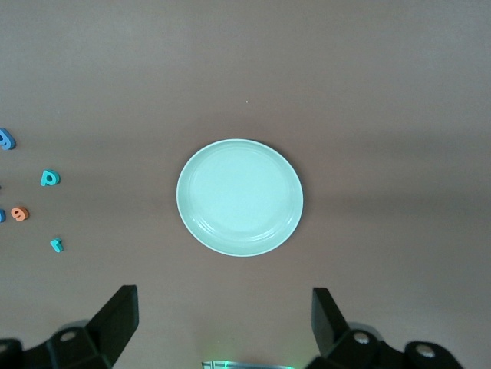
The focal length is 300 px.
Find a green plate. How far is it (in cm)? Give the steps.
Pixel: (240, 197)
Endpoints: (176, 197), (303, 197)
Size in the image = 303 - 176 = 127 px
Actual size ≈ 19.8 cm
Depth = focal length * actual size / size in the image = 300 * 19.8 / 127 = 46.8 cm
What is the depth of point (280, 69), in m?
0.412
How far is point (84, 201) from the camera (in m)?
0.520
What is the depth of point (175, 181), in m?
0.487
